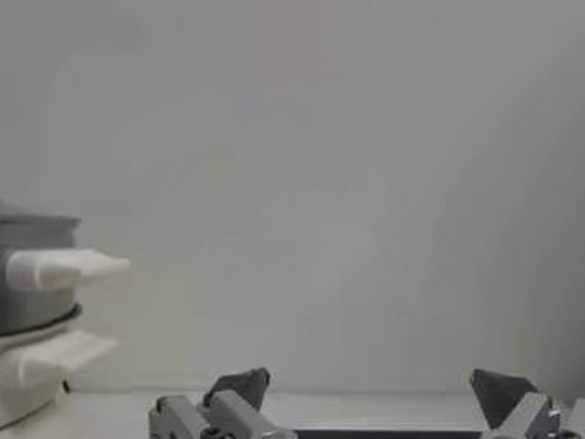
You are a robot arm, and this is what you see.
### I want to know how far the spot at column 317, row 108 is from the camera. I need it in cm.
70.1

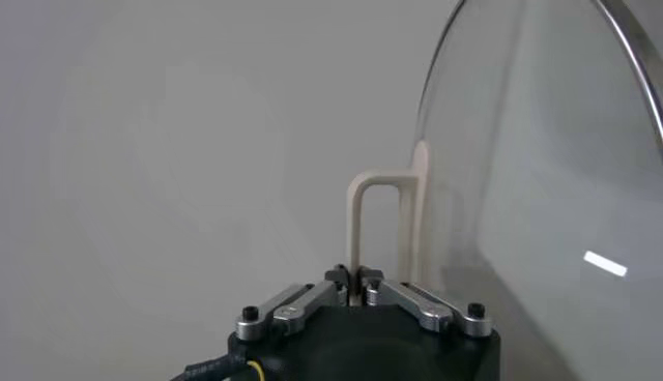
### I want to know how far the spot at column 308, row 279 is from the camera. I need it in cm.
59.9

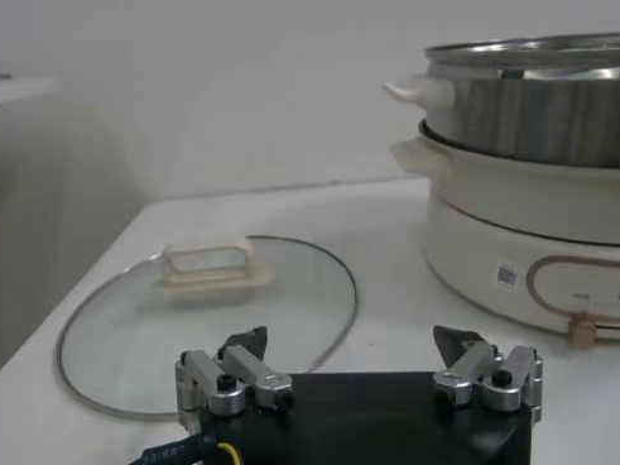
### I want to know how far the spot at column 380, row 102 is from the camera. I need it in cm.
67.3

